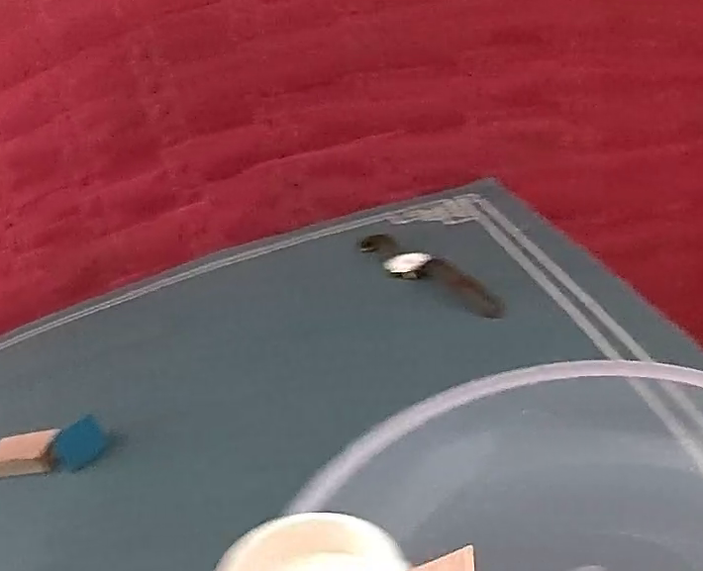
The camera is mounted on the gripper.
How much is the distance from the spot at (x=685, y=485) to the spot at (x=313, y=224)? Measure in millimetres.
It's about 459 mm.

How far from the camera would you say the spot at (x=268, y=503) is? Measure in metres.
Maybe 0.265 m.

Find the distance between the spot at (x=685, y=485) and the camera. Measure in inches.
That's 8.3 in.

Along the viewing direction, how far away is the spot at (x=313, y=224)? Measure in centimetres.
I'd say 61.4 cm.

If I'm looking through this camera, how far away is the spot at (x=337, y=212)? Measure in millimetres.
Around 612 mm.

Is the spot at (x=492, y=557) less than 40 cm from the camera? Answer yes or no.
yes

